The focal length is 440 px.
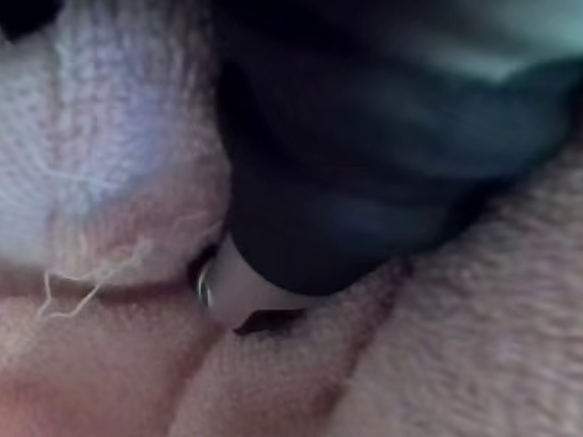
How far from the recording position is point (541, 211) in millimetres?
70

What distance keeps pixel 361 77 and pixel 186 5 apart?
4.1 centimetres

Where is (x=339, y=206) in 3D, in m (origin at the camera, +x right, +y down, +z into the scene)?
(0.007, -0.002, 0.069)

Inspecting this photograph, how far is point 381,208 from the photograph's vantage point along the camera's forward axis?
6.9 centimetres

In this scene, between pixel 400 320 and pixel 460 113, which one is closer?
pixel 460 113

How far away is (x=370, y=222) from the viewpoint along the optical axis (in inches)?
2.78

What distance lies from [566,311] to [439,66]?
0.039m

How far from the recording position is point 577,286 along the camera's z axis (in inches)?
2.54

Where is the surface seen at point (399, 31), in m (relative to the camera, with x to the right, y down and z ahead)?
(0.012, -0.021, 0.051)

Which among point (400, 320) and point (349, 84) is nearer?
point (349, 84)

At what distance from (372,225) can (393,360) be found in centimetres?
3.0

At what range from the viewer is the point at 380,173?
0.211 feet

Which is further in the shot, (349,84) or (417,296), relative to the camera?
(417,296)

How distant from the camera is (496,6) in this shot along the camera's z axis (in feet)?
0.156

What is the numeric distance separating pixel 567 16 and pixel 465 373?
0.052 m

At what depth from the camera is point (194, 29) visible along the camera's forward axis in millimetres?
79

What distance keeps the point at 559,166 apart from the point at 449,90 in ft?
0.082

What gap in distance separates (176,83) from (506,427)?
78 mm

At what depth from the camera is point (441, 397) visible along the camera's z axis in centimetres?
7.4

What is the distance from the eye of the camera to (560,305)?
0.214 feet

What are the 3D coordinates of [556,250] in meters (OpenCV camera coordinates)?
(0.038, 0.005, 0.067)
